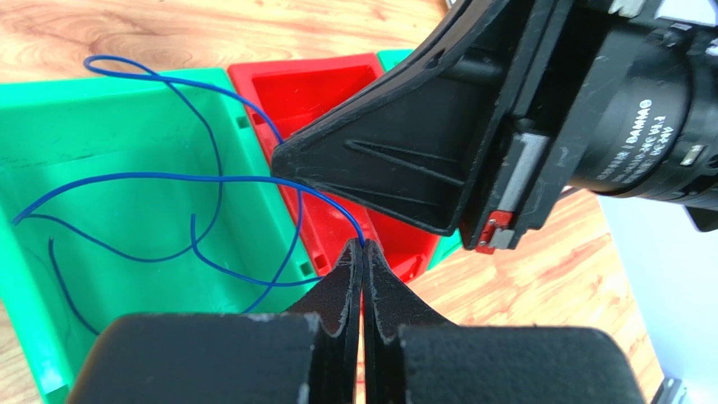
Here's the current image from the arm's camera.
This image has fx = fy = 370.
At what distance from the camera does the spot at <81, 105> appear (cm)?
16.5
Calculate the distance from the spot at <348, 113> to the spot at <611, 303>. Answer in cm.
61.6
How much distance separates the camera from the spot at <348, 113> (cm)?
13.4
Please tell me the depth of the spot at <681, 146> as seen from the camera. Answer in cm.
11.7
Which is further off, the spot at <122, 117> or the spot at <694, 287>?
spot at <694, 287>
